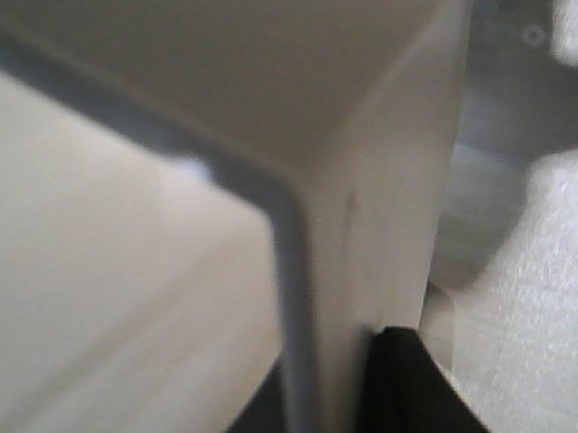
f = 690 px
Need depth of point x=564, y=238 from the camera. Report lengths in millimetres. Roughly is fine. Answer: 668 mm
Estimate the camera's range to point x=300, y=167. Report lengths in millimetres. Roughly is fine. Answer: 60 mm
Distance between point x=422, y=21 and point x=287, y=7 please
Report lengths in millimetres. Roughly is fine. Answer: 27 mm
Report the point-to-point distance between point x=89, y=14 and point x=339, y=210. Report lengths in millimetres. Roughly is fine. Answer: 33 mm
